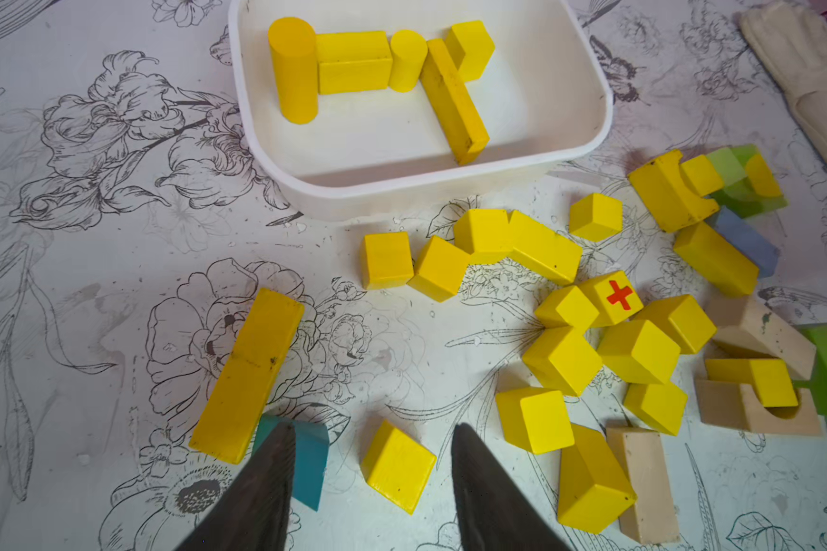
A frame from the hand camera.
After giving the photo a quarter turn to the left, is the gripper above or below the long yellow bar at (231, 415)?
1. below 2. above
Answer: 2
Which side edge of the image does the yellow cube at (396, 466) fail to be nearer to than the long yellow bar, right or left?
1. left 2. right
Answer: 1
